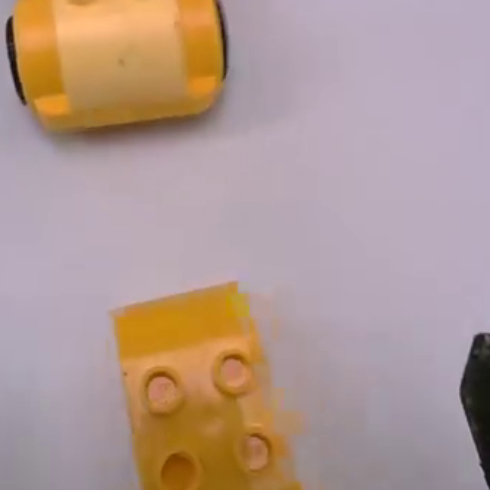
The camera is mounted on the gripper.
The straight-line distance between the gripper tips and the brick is 1.0 inches.
